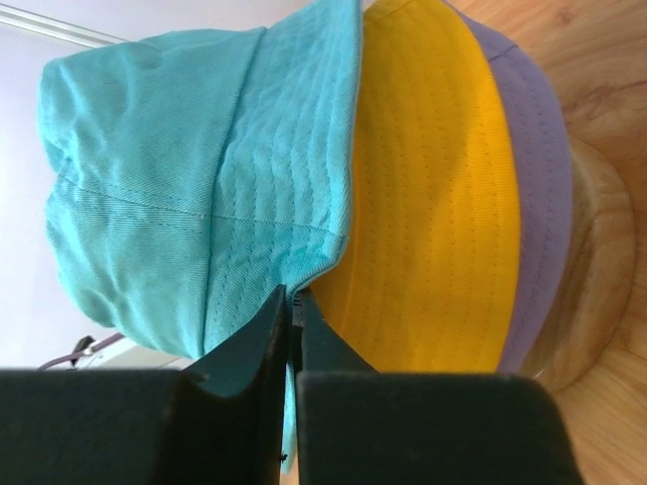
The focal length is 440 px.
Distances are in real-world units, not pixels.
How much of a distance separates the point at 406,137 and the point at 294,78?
0.040 meters

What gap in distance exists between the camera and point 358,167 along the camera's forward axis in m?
0.130

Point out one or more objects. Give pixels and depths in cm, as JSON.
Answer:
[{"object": "yellow hat", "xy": [435, 202], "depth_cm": 13.0}, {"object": "lavender hat", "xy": [544, 172], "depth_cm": 14.3}]

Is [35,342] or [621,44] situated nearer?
[621,44]

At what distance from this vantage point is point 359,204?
0.130 metres

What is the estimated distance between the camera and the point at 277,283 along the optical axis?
0.433ft

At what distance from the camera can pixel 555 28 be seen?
10.67 inches

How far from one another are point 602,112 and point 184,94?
8.08 inches

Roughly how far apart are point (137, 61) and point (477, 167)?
12.0 cm

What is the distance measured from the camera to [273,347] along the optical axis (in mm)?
92

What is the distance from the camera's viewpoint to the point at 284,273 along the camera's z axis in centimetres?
13.0

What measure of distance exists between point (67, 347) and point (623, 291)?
102.7 centimetres

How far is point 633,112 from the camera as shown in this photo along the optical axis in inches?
8.08

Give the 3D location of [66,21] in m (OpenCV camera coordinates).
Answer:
(-0.492, -0.423, 0.807)

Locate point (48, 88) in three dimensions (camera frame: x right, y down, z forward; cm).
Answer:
(-9.8, -5.5, 15.0)

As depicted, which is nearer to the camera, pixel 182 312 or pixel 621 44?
pixel 182 312

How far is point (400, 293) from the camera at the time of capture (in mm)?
135
